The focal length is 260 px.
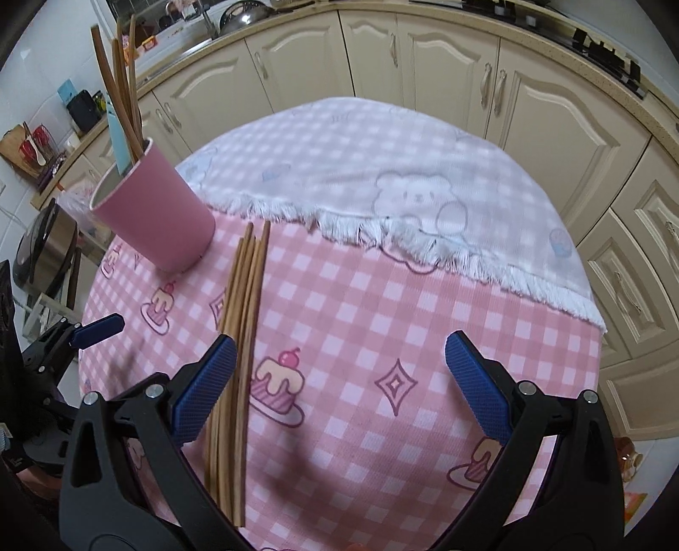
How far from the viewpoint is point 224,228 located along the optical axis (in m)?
0.23

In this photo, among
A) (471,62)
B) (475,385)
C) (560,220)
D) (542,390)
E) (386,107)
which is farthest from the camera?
(471,62)

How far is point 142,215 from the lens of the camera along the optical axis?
0.16 meters

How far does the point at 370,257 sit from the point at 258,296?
8.8 cm

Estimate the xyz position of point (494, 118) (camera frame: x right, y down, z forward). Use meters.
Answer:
(0.418, -0.392, 0.550)

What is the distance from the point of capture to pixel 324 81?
1.05m

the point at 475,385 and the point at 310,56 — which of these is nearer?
the point at 475,385

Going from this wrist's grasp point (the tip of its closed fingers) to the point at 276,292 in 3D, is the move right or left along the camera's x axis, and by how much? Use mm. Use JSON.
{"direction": "left", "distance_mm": 50}

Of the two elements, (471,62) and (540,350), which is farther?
(471,62)

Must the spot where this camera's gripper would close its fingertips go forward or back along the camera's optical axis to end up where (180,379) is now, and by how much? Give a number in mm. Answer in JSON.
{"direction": "back", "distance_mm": 57}

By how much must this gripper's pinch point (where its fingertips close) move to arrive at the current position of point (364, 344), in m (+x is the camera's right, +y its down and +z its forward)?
(0.013, 0.017, 0.032)

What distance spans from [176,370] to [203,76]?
43.87 inches

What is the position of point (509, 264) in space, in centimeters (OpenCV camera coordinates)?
(12.1, 0.2, 16.3)

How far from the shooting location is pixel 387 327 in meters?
0.16

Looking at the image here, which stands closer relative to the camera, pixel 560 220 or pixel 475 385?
pixel 475 385

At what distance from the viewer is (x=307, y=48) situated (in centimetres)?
87.3

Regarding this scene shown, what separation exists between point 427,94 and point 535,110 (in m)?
0.43

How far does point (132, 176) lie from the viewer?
136mm

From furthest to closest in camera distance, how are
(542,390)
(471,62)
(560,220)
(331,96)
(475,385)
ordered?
(331,96) → (471,62) → (560,220) → (542,390) → (475,385)

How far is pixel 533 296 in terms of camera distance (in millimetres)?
147

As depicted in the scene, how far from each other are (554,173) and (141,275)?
82.1 centimetres

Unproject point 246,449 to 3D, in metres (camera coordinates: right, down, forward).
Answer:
(-0.065, 0.129, 0.136)

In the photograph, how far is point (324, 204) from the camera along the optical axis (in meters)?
0.22

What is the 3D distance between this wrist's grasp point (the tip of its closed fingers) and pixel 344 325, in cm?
4.1

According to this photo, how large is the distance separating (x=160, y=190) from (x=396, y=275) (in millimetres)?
192

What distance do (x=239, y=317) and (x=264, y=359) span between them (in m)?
0.04

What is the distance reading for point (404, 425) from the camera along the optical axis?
0.13 metres
